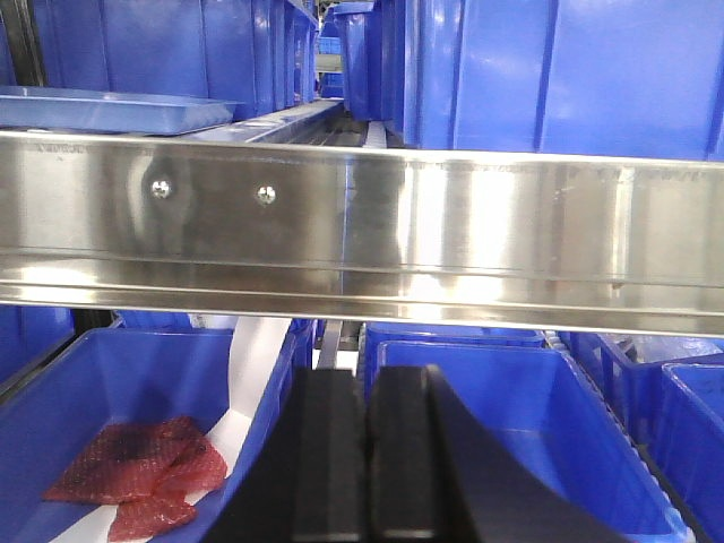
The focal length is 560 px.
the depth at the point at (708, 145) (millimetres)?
about 383 millimetres
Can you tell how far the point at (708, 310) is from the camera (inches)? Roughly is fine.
about 12 inches
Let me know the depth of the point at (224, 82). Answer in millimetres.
about 715 millimetres
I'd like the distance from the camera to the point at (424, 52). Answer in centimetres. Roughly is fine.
about 38 centimetres
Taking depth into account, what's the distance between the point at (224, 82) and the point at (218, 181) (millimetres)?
about 470 millimetres
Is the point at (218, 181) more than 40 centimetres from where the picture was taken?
no
